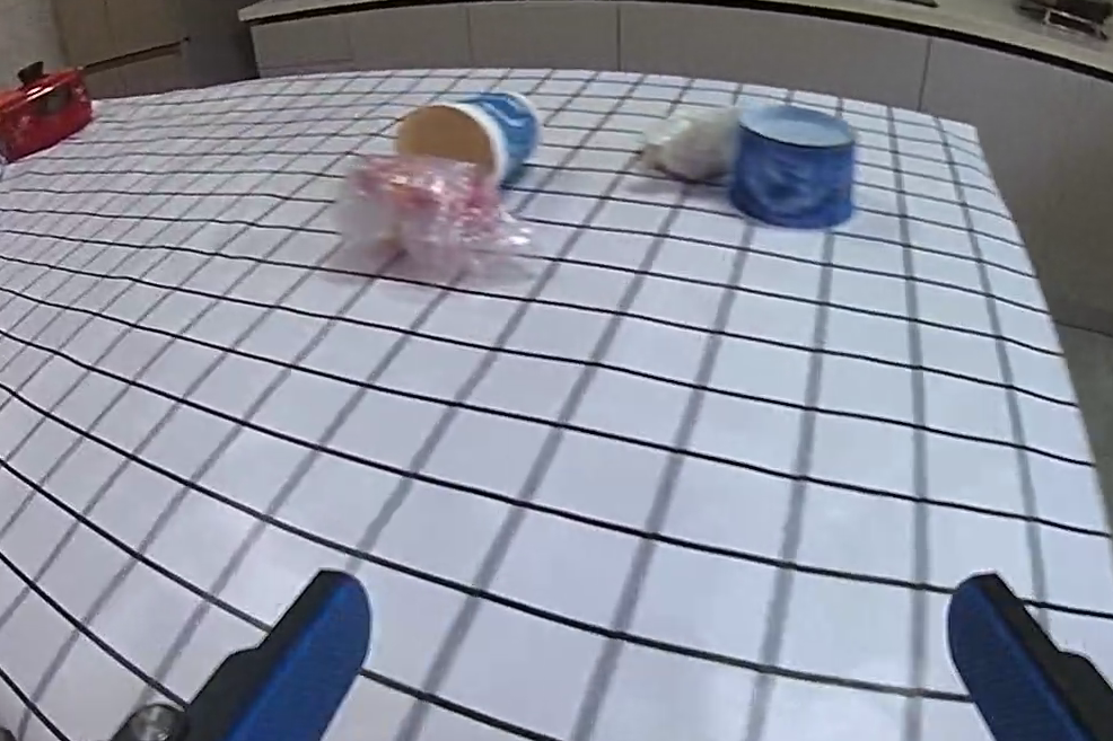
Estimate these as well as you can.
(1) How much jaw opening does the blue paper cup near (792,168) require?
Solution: roughly 7.0 centimeters
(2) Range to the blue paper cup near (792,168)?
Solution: It's about 36.7 centimeters away.
